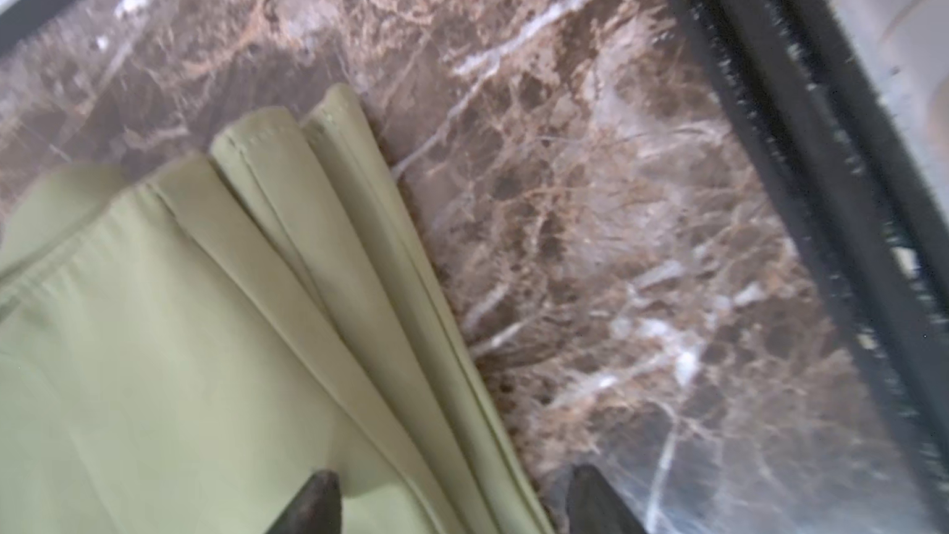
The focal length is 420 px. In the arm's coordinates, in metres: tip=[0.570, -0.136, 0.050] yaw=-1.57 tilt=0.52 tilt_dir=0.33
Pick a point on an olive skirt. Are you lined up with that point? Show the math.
Olive skirt: pixel (120, 400)
Spot straight below the gripper: (461, 464)
Error right in the image ≈ -0.084 m
Error up in the image ≈ 0.016 m
Image right, in the arm's axes = (cos(yaw), sin(yaw)) = (cos(-1.57), sin(-1.57)) = (0.001, -1.000)
Image up, in the arm's axes = (-sin(yaw), cos(yaw)) = (1.000, 0.001)
Move = error right × image right + error up × image up = -0.084 × (0.001, -1.000) + 0.016 × (1.000, 0.001) = (0.016, 0.084) m
New position = tip + move = (0.570, -0.136) + (0.016, 0.084) = (0.586, -0.052) m
Distance to move = √(0.016² + 0.084²) = 0.086 m
Lined up (within 0.02 m)? 0.086 ≥ 0.02, so no
